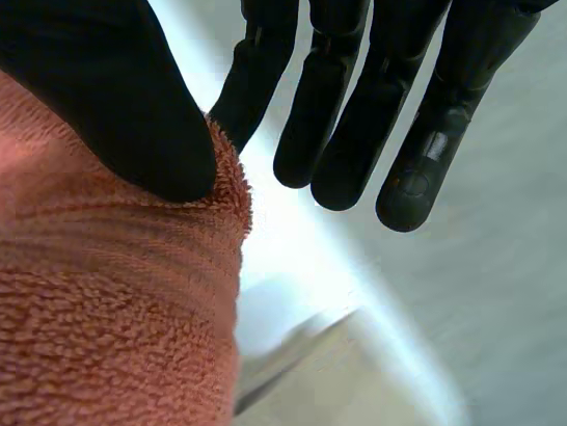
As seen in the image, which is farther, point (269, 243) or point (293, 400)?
point (269, 243)

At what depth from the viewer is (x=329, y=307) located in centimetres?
47.1

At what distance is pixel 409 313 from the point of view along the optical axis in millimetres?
580

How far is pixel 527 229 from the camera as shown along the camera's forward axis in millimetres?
501

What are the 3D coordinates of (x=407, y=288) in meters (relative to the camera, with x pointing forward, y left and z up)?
(0.577, -0.175, -0.106)

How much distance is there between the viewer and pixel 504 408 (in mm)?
543

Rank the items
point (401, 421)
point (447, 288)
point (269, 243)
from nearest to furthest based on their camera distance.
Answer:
point (401, 421)
point (269, 243)
point (447, 288)

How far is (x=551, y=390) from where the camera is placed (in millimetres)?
515

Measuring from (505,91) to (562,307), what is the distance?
27.0cm

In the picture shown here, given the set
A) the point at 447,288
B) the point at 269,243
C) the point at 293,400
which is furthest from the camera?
the point at 447,288

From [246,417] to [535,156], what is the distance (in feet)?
1.484

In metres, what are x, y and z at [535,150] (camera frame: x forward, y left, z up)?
(0.485, -0.298, 0.074)

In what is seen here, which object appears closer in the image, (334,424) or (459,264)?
(334,424)

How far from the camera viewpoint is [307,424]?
0.236 meters

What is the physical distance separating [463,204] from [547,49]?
197 millimetres

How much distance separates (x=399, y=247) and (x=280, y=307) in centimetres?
24.4

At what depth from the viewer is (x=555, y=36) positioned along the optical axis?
46.1cm

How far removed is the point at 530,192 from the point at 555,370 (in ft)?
0.743

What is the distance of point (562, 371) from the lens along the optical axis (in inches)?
19.94

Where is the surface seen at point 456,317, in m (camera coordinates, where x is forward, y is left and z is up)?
(0.553, -0.234, -0.141)

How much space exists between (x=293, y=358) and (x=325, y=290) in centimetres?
20.7

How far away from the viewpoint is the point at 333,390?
271mm

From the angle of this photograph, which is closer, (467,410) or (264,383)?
(264,383)
